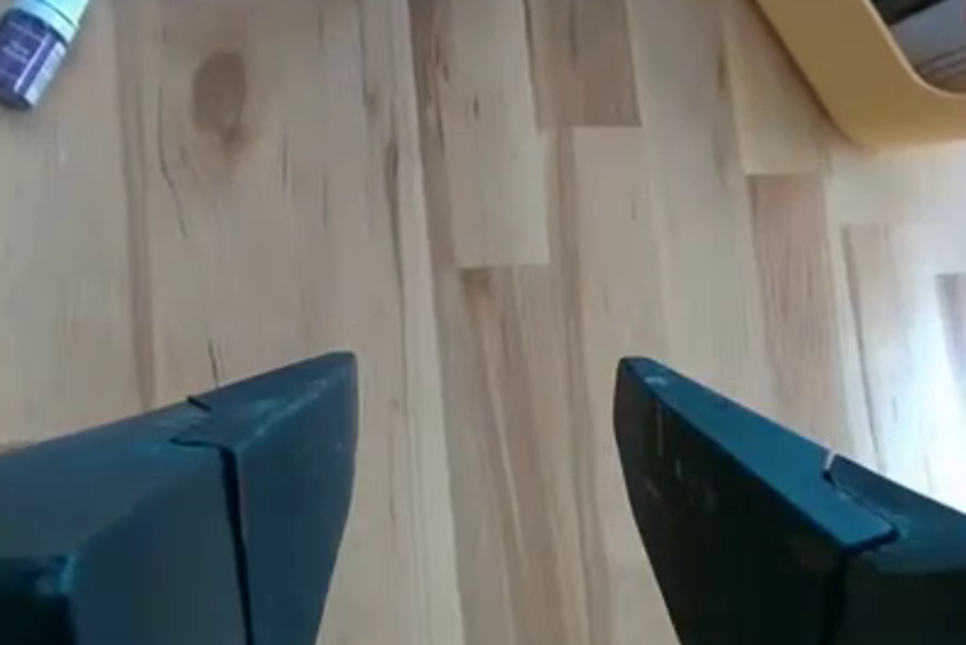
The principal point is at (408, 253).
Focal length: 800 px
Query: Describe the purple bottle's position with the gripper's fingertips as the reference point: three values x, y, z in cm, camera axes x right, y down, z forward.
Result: [-12.3, -6.9, 10.7]
